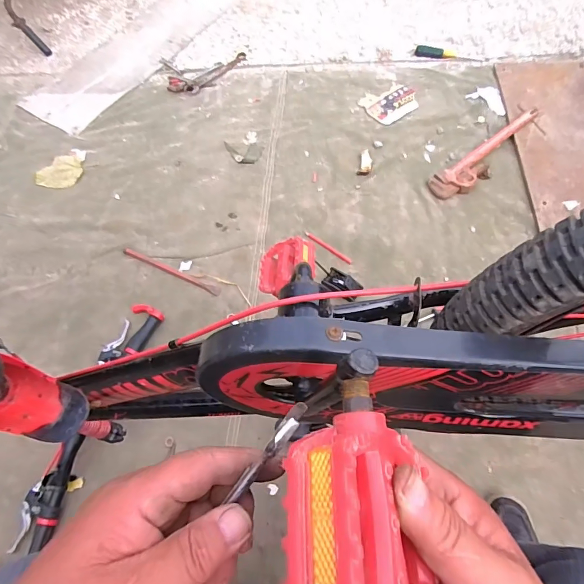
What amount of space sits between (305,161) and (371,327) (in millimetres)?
919

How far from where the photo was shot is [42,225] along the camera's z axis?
1.039 metres

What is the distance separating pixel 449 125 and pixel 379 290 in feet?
3.246

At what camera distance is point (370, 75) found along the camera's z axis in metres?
1.228

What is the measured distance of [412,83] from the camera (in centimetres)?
118.7

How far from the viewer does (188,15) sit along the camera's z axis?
1.395 meters

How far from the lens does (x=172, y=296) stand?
94.1cm

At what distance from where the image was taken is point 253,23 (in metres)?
1.374

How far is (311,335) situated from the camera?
0.810 feet

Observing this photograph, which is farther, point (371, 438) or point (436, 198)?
point (436, 198)

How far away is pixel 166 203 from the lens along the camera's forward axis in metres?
1.054

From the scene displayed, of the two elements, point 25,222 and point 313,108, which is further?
point 313,108

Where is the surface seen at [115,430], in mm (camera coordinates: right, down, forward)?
(-329, 257, 739)

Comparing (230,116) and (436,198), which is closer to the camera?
(436,198)

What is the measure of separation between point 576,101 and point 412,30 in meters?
0.565

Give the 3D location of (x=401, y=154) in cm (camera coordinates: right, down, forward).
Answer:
(29.5, -36.9, 107.0)

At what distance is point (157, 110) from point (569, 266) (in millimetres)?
1253

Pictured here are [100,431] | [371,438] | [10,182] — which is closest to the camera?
[371,438]

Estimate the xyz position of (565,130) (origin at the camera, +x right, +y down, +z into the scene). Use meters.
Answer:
(0.739, -0.437, 1.074)

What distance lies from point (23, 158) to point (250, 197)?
68.2 centimetres

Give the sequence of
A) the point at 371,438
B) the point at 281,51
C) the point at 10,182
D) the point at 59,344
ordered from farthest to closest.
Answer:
1. the point at 281,51
2. the point at 10,182
3. the point at 59,344
4. the point at 371,438

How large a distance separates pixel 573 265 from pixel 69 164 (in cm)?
123.7

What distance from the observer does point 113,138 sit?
1.167 m
